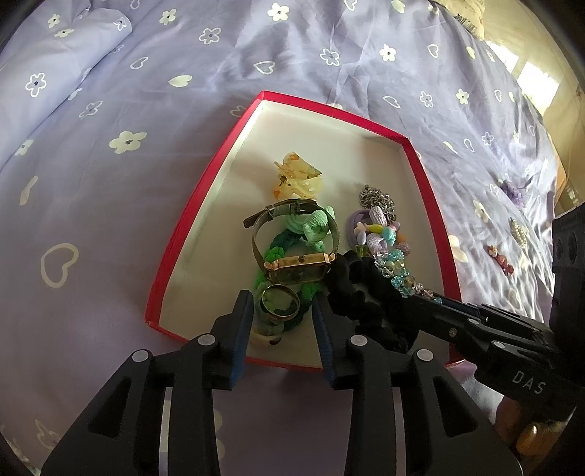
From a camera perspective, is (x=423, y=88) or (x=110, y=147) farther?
(x=423, y=88)

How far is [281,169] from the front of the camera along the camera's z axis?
17.1 centimetres

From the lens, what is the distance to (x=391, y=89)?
0.349 m

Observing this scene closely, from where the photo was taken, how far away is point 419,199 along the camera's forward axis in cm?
21.6

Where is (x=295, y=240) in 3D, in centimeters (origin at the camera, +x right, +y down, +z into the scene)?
(1.0, 0.0, 15.5)

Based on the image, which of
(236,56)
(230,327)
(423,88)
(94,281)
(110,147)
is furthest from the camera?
(423,88)

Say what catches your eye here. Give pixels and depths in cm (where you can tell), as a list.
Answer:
- ring (279, 300)
- red box (175, 241): 12.2 cm
- bed (153, 227): 14.5 cm

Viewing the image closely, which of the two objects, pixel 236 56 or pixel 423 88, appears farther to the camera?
pixel 423 88

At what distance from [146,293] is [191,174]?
106 mm

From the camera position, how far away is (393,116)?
1.029ft

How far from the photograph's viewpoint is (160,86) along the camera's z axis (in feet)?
0.783

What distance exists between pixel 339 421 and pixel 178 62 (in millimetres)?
496

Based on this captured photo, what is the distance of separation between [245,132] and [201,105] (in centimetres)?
8.7

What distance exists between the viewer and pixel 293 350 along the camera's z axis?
0.121 m

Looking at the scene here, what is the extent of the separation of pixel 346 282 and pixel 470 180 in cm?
35.5

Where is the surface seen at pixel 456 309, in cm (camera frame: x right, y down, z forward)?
(10.9, 4.3, 10.4)

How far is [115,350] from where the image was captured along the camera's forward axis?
0.307 ft

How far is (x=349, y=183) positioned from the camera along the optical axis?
214 mm
